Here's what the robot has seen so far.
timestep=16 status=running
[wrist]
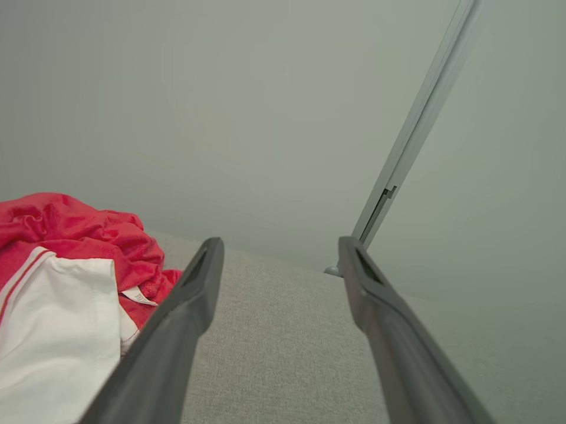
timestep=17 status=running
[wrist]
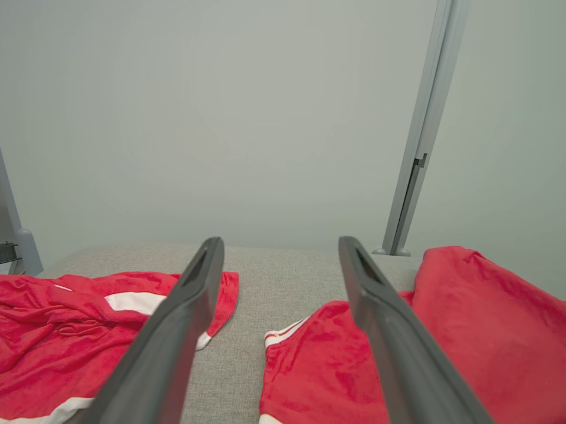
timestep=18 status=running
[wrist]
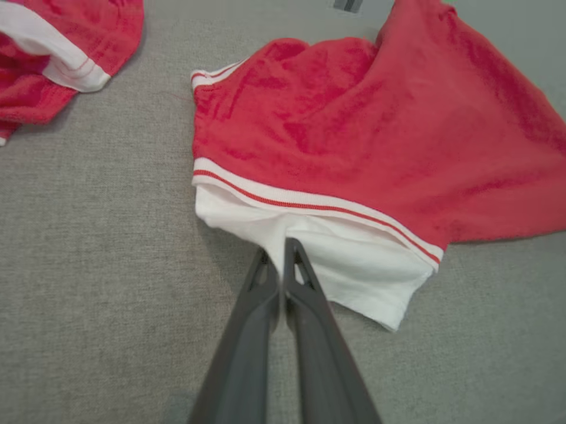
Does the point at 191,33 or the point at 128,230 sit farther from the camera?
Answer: The point at 191,33.
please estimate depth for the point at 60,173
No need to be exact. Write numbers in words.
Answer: Fifteen centimetres.
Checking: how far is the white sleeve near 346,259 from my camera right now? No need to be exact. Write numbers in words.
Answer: Fifteen centimetres.
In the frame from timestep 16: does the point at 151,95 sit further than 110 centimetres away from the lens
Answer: No.
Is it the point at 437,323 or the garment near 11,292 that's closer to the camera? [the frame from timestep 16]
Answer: The garment near 11,292.
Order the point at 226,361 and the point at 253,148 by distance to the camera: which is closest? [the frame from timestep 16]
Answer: The point at 226,361.
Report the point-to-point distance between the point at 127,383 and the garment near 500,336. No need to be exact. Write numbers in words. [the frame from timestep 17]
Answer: Thirty-four centimetres.
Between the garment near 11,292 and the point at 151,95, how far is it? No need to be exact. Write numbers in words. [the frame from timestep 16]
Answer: Fifty-one centimetres.
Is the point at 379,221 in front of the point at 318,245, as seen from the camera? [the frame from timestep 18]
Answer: No.
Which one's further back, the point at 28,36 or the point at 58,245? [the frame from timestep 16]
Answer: The point at 28,36.
